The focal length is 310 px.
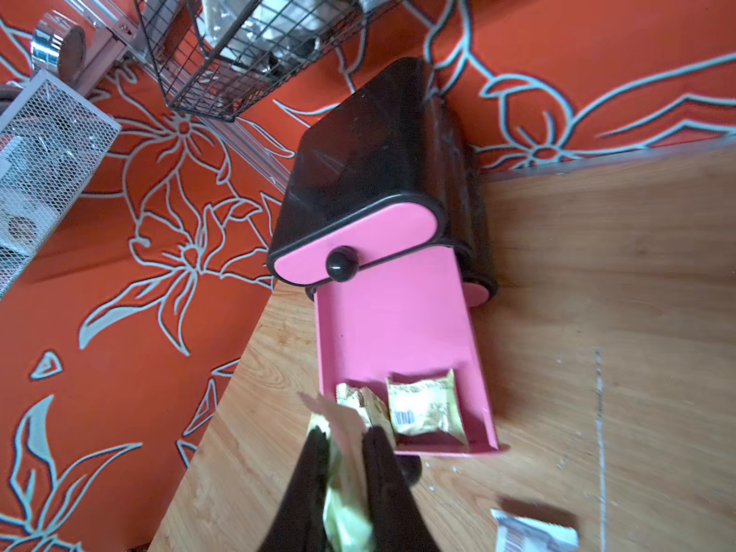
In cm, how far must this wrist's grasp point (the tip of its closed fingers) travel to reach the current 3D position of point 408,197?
17.9

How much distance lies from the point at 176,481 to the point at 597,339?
29.02 inches

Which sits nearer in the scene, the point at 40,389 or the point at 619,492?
the point at 619,492

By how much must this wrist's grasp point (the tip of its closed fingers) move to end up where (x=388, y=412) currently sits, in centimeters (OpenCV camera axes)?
(2.5, 7.7, 21.4)

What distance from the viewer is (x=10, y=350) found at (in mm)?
415

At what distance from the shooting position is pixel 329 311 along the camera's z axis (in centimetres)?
37.5

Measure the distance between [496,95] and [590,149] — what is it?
123mm

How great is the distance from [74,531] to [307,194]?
0.660 meters

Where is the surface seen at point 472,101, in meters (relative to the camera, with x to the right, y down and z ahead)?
(0.122, -0.193, 0.371)

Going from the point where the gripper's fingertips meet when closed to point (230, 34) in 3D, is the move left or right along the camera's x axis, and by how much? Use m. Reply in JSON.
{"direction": "left", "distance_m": 0.080}

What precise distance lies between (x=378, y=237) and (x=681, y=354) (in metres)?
0.239

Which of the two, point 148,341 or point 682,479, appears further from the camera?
point 148,341

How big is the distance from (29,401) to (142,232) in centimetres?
28.9

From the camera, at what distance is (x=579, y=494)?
0.242 meters

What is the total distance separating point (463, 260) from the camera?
0.292 metres

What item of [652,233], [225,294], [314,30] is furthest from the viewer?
[225,294]

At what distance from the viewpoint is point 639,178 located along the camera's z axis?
12.57 inches

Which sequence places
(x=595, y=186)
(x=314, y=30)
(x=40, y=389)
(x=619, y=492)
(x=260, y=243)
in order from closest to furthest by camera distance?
(x=314, y=30)
(x=619, y=492)
(x=595, y=186)
(x=40, y=389)
(x=260, y=243)

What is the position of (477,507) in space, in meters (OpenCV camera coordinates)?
(0.092, 0.182, 0.272)

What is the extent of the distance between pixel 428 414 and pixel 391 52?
365 millimetres

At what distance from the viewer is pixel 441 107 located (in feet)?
1.123

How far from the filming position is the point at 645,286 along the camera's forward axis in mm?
276

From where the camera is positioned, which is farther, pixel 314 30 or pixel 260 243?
pixel 260 243

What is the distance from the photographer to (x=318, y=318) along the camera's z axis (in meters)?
0.365

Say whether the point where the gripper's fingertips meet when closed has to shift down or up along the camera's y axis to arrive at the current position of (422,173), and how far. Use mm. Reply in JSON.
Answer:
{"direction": "up", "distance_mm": 124}

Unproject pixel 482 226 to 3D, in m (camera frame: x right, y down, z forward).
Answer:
(0.125, -0.052, 0.351)

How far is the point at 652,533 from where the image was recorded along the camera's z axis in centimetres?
21.5
